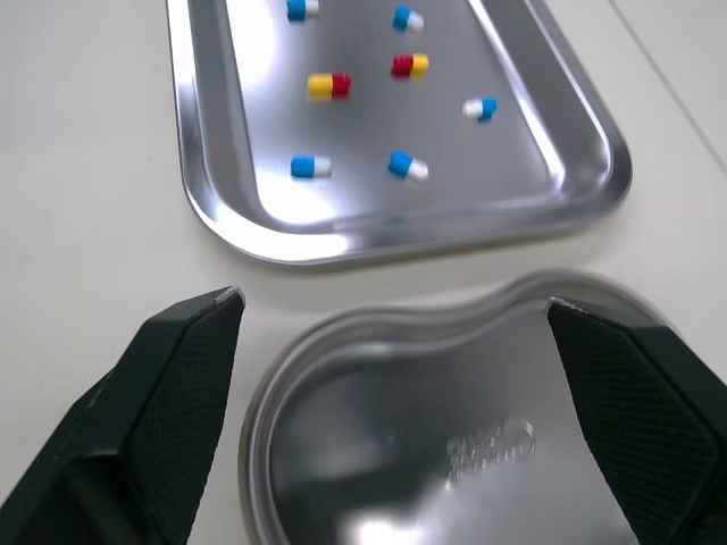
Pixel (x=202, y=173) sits 7 inches from the camera.
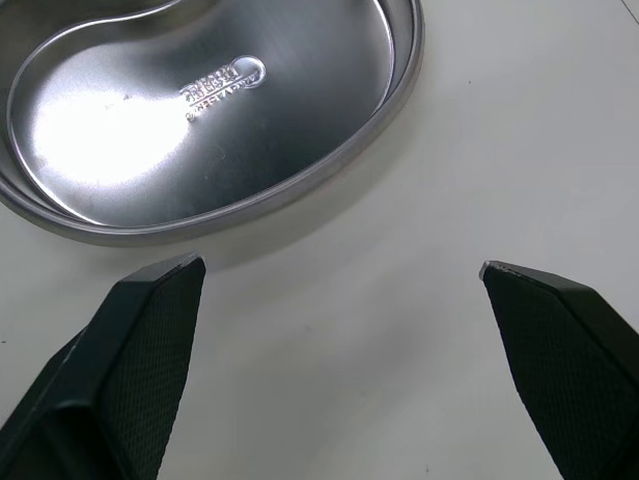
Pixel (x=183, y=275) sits 3 inches from the camera.
